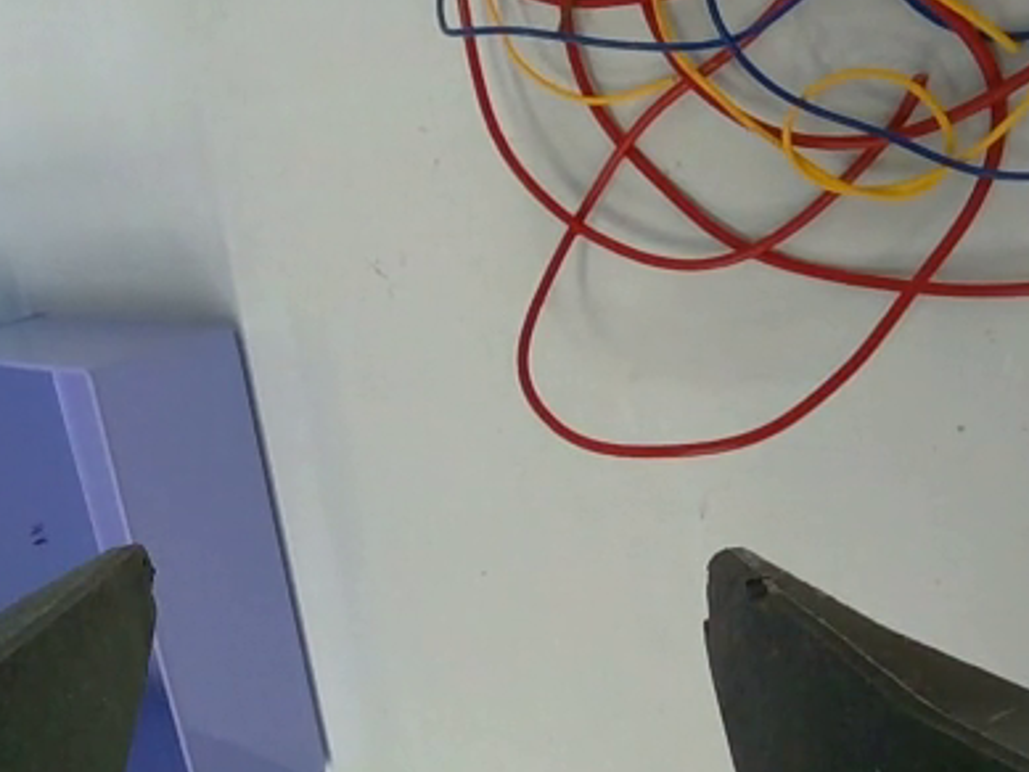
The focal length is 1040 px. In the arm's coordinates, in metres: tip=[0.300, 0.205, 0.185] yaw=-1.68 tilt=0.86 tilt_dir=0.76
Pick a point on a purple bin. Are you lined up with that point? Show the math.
Purple bin: pixel (133, 437)
Going straight down, the gripper lands at: (862, 334)
Error right in the picture ≈ -0.241 m
Error up in the picture ≈ -0.068 m
Picture right, in the arm's axes = (cos(yaw), sin(yaw)) = (cos(-1.68), sin(-1.68)) = (-0.109, -0.994)
Picture up, in the arm's axes = (-sin(yaw), cos(yaw)) = (0.994, -0.109)
Move = error right × picture right + error up × picture up = -0.241 × (-0.109, -0.994) + (-0.068) × (0.994, -0.109) = (-0.041, 0.247) m
Target = tip + move = (0.300, 0.205) + (-0.041, 0.247) = (0.259, 0.452) m
Length of the move = √((-0.041)² + 0.247²) = 0.250 m
Lined up (within 0.02 m)? 0.250 ≥ 0.02, so no
